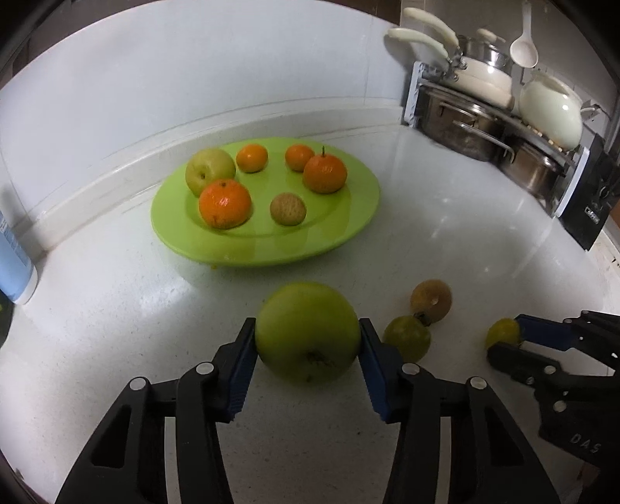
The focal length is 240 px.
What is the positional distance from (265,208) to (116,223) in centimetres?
18.0

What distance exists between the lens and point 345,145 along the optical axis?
1.087ft

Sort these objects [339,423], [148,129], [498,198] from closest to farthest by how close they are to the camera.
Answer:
[339,423], [148,129], [498,198]

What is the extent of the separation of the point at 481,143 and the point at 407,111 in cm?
18.0

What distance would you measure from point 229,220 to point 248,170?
0.097 m

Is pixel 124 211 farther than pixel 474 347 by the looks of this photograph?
Yes

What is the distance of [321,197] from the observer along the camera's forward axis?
21.9 cm

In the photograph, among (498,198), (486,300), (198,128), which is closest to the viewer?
(486,300)

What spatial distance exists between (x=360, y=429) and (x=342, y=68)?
1.540ft

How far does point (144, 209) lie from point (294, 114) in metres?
0.250

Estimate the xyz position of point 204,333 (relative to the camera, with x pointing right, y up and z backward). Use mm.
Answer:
(-63, -43, -133)

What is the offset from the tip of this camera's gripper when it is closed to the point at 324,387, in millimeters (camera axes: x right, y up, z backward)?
(9, -32, 15)

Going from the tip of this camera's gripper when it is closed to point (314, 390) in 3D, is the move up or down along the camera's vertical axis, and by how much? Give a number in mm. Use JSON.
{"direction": "down", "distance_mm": 33}

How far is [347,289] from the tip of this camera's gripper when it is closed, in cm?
4.4

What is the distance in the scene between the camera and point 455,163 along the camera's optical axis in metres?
0.341

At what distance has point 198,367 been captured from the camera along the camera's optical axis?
0.074 meters

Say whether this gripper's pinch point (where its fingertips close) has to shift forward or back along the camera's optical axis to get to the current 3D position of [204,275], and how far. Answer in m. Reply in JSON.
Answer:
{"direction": "forward", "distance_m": 0.032}

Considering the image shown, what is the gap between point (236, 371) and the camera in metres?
0.076

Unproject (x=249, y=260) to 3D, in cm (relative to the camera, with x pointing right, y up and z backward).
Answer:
(-3.6, 0.2, -14.8)

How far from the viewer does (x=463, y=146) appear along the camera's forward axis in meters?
0.367

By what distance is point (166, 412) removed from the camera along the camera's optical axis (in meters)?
0.060

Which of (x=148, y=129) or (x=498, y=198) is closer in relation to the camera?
(x=148, y=129)

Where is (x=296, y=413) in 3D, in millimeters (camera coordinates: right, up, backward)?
(-6, -78, -106)

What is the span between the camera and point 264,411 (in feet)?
0.347

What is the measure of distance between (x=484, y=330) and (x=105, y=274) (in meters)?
0.315

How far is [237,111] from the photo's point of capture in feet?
0.885
